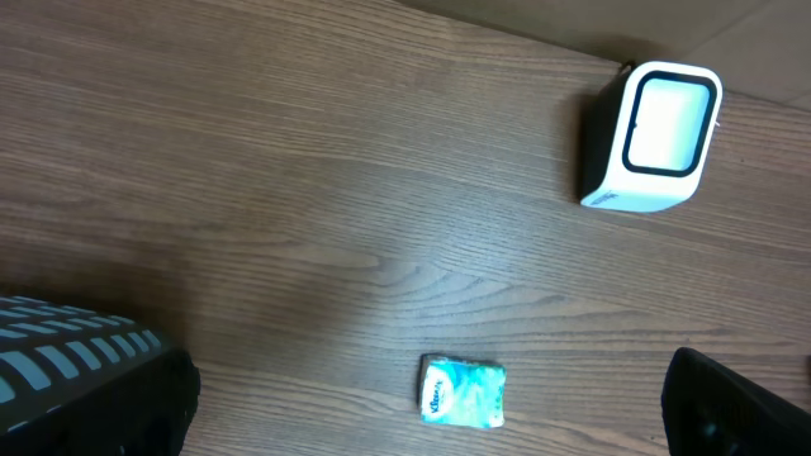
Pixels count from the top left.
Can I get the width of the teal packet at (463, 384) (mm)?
72 mm
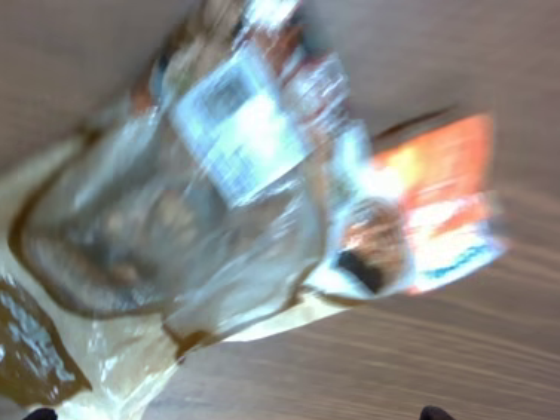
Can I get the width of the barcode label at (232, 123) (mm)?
40 mm
